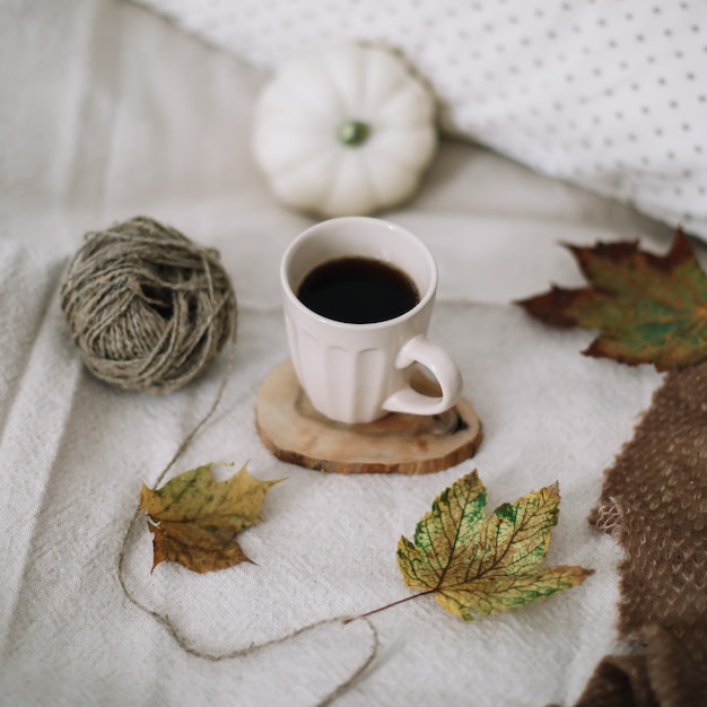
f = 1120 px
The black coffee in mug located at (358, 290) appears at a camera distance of 58 centimeters.
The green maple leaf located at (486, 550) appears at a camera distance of 55 centimeters.
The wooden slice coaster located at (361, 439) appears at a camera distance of 60 centimeters.
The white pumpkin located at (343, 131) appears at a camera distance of 68 centimeters.
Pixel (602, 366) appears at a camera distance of 65 centimeters.
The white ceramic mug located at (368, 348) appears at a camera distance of 54 centimeters.
